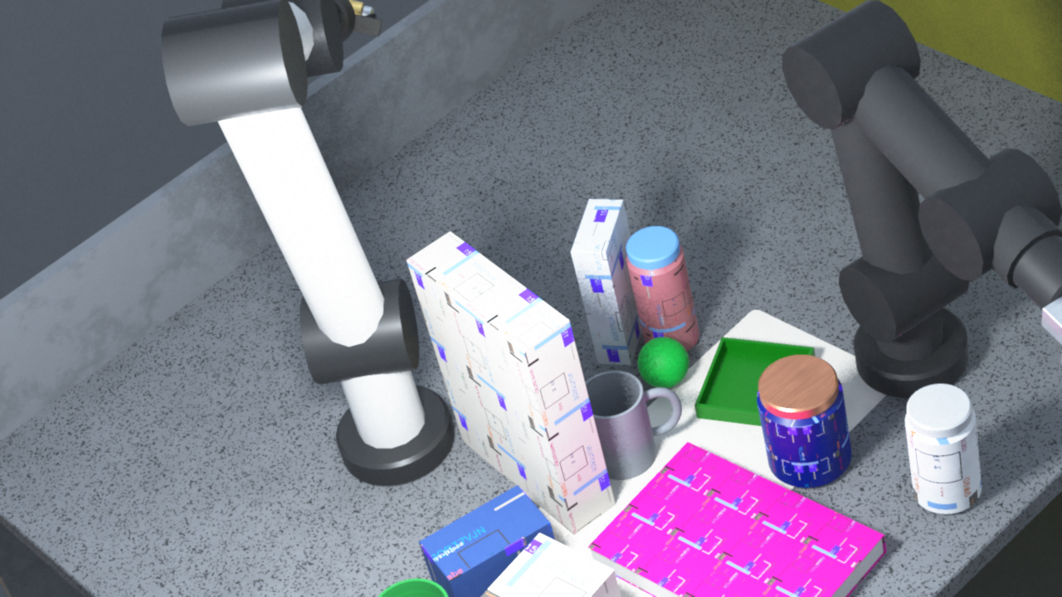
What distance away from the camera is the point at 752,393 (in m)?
2.436

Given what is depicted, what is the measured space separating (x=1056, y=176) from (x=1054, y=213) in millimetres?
478

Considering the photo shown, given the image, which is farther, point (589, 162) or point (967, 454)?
point (589, 162)

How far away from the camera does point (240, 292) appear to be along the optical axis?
2732 mm

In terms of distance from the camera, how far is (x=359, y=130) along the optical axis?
2.816 m

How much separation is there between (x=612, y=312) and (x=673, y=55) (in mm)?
574

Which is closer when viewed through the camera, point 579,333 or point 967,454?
point 967,454

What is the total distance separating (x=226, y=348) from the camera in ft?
8.730

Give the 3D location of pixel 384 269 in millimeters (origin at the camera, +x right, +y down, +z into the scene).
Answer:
(-178, -36, 2711)

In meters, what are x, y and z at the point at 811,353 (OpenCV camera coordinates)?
(0.307, 0.060, 2.439)

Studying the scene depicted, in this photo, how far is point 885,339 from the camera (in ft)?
7.677

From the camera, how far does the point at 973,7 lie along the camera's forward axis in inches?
106.77

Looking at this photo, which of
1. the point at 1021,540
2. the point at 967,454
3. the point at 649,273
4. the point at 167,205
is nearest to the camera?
the point at 967,454

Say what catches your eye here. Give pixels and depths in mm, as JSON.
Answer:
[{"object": "box", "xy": [513, 381], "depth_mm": 2225}, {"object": "mug", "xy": [627, 422], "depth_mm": 2329}]

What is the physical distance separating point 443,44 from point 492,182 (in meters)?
0.202

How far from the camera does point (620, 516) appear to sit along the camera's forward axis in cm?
231.0

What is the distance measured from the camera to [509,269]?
266.7 cm

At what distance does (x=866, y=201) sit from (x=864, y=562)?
0.364 metres
